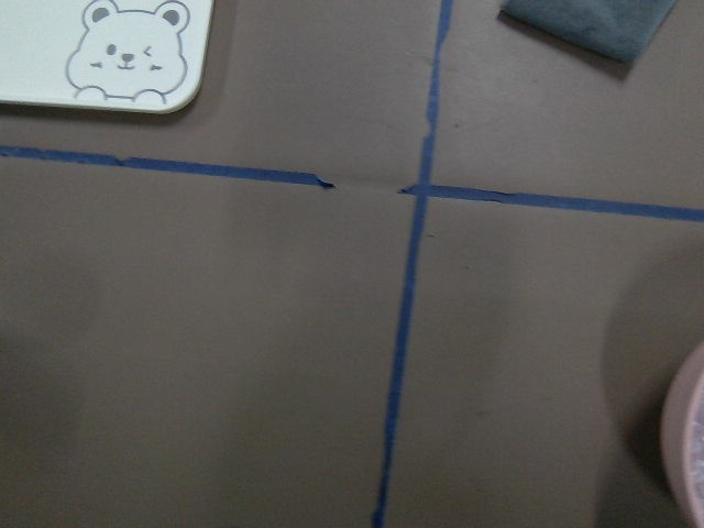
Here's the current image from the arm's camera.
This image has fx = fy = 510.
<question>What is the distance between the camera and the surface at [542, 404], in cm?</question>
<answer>I'd estimate 38.6 centimeters.</answer>
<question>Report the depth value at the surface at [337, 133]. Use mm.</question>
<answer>Approximately 427 millimeters.</answer>
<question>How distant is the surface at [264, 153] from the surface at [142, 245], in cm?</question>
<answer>About 12.9 centimeters.</answer>
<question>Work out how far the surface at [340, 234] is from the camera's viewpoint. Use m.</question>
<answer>Close to 0.416 meters.</answer>
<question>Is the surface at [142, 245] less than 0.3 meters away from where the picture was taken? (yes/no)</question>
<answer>No.</answer>
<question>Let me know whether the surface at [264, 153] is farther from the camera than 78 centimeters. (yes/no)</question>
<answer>No.</answer>
